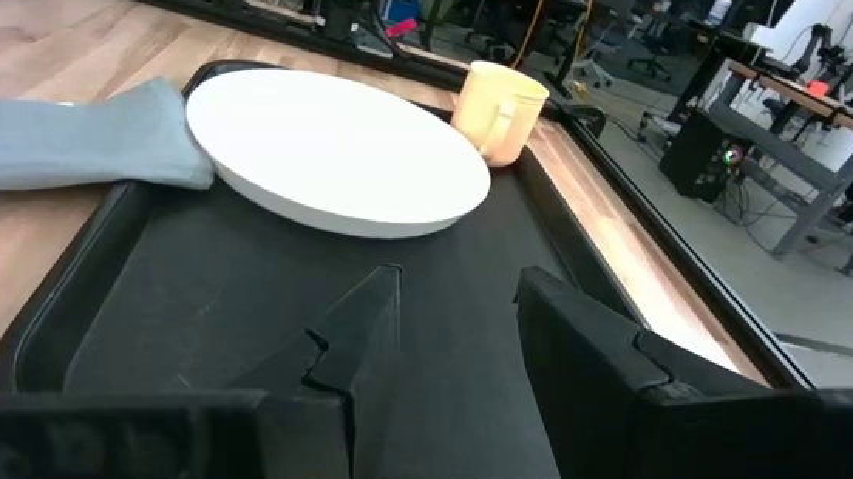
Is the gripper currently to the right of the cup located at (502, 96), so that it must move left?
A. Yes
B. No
B. No
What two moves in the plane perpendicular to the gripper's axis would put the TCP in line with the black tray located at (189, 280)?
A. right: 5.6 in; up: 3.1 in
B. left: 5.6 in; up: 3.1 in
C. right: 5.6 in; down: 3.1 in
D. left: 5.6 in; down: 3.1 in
D. left: 5.6 in; down: 3.1 in
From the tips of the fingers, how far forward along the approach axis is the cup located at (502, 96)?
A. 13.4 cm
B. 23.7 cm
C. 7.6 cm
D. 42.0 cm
D. 42.0 cm
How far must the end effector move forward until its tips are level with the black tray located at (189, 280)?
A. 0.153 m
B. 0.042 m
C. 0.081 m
A. 0.153 m
